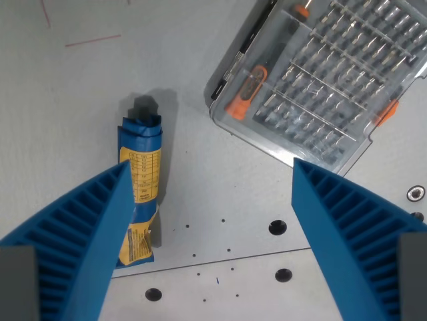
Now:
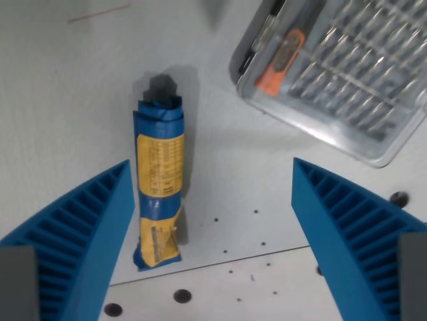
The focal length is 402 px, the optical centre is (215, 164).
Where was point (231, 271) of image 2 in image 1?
[198, 274]
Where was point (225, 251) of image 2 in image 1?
[194, 255]
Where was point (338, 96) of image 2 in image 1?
[295, 123]
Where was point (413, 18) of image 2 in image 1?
[360, 61]
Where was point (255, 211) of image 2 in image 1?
[223, 220]
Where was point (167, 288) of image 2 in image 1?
[140, 287]
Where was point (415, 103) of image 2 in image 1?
[362, 133]
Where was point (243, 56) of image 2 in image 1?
[216, 84]
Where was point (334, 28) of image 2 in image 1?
[292, 66]
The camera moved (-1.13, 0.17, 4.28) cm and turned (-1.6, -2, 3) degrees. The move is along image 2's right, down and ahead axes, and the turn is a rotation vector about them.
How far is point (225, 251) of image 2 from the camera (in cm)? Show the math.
Same point in image 1: (194, 255)
Lens distortion: small
Corrected for the turn = (194, 255) rotated by (1.6, 2, -3) degrees = (213, 244)
Shift in x = 213 − 225 = -12 px
Pixels from centre = 213 − 215 = -2 px
Depth = (focal length × move right − pixels from centre × move ahead) ÷ shift = (402 × (-1.13) − (-2) × 4.28) ÷ (-12) = (-454.26 − (-8.56)) ÷ (-12) = -445.7 ÷ (-12) = 37.1 cm
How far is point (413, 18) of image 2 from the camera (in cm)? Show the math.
Same point in image 1: (360, 61)
Lens distortion: small
Corrected for the turn = (360, 61) rotated by (1.6, 2, -3) degrees = (371, 39)
Shift in x = 371 − 413 = -42 px
Pixels from centre = 371 − 215 = 156 px
Depth = (focal length × move right − pixels from centre × move ahead) ÷ shift = (402 × (-1.13) − 156 × 4.28) ÷ (-42) = (-454.26 − 667.68) ÷ (-42) = -1121.94 ÷ (-42) = 26.7 cm
